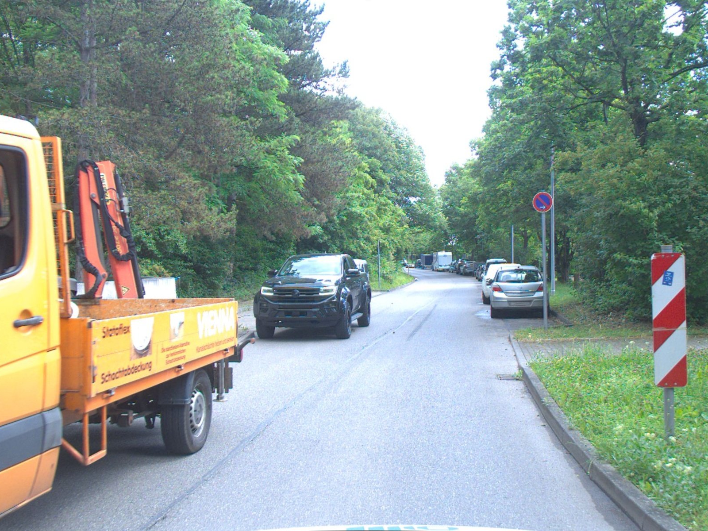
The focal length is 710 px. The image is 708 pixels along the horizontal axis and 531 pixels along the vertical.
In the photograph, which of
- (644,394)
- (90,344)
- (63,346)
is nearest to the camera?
(63,346)

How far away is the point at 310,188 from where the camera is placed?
101ft

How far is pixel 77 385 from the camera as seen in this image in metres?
4.07

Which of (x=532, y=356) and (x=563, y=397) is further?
(x=532, y=356)

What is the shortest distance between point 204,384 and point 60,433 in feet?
7.92

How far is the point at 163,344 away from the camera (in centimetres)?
492

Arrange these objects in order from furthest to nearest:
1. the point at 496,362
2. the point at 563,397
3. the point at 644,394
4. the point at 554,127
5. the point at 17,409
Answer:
the point at 554,127, the point at 496,362, the point at 563,397, the point at 644,394, the point at 17,409

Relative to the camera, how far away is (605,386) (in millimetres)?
7122

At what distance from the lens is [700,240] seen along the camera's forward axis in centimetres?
1436

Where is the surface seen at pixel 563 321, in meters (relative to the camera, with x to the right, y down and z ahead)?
(5.42, 1.39, 18.39)

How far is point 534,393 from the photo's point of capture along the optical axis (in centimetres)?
845

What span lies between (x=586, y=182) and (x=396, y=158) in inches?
2480

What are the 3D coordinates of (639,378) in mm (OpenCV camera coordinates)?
(3066, 1160, 7644)

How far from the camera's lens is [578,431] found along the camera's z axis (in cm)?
618

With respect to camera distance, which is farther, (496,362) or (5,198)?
(496,362)

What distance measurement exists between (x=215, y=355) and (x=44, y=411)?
2411mm

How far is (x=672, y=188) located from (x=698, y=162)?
98.0 inches

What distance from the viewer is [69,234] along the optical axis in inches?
161

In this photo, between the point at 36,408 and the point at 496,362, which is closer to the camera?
the point at 36,408

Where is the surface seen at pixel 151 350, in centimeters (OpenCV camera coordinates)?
(-134, 54, 475)

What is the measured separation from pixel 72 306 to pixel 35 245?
0.49 m

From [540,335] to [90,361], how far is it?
11626 millimetres

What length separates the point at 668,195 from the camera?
1419 cm
